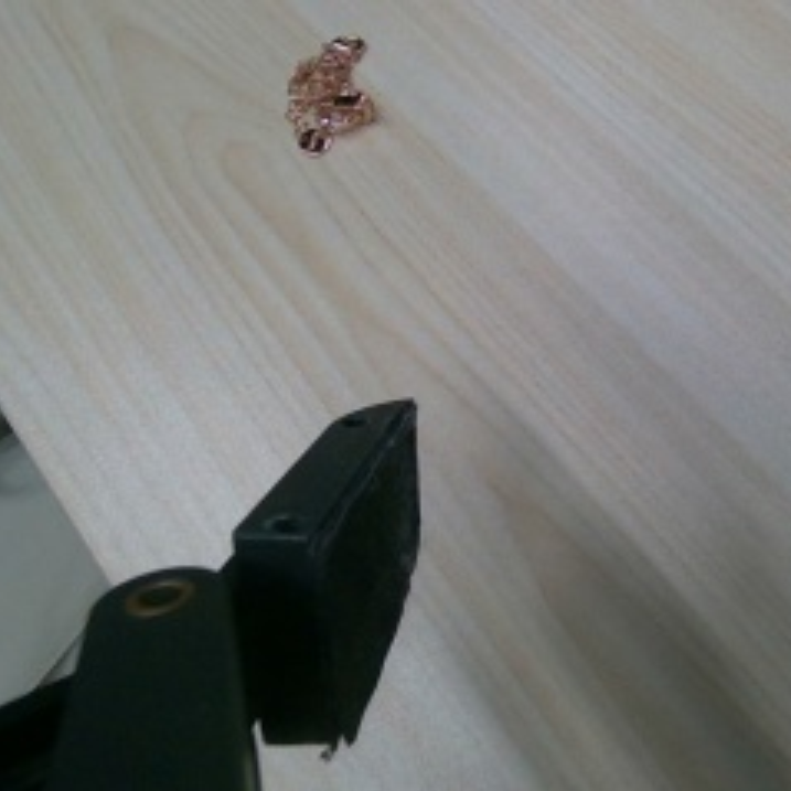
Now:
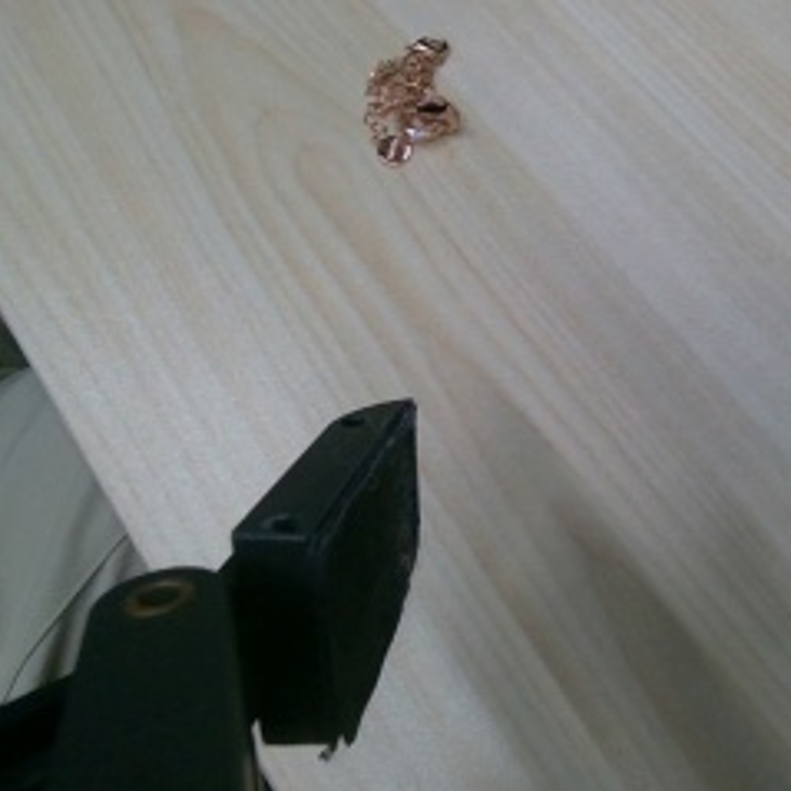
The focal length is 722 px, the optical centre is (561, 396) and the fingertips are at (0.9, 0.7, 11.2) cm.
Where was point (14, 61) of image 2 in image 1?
out of view
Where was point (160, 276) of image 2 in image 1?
[96, 272]
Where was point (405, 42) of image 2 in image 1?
[323, 42]
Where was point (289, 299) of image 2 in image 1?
[219, 285]
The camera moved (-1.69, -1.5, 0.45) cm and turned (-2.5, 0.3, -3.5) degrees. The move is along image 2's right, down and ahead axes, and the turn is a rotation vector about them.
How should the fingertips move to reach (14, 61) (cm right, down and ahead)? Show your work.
Match in image 1: out of view, so can't triangulate
Depth ~ 16.9 cm
Right of the camera = (x - centre x) * depth / focal length = (14 - 561) * 16.9 / 722 = -12.8 cm
Down from the camera = (y - centre y) * depth / focal length = (61 - 396) * 16.9 / 722 = -7.8 cm
Offset = (right, down, depth) - fingertips = (-12.8, -7.8, 16.9) - (0.9, 0.7, 11.2) = (-13.7, -8.5, 5.7) cm
Between the fingers? no
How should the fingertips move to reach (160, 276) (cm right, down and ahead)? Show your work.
Match in image 1: (96, 272)
Lens distortion: small
Corrected for the turn = (96, 272) rotated by (2.5, -0.3, 3.5) degrees = (96, 210)
Parallax in y = 210 - 276 = -66 px
Pixels from centre = 210 - 396 = -186 px
Depth = (focal length * move down - pixels from centre * move ahead) / parallax = (722 * (-1.5) - (-186) * 0.45) / (-66) = (-1083 - (-83.7)) / (-66) = -999.3 / (-66) = 15.1 cm
Right of the camera = (x - centre x) * depth / focal length = (160 - 561) * 15.1 / 722 = -8.4 cm
Down from the camera = (y - centre y) * depth / focal length = (276 - 396) * 15.1 / 722 = -2.5 cm
Offset = (right, down, depth) - fingertips = (-8.4, -2.5, 15.1) - (0.9, 0.7, 11.2) = (-9.3, -3.2, 3.9) cm
Between the fingers? no
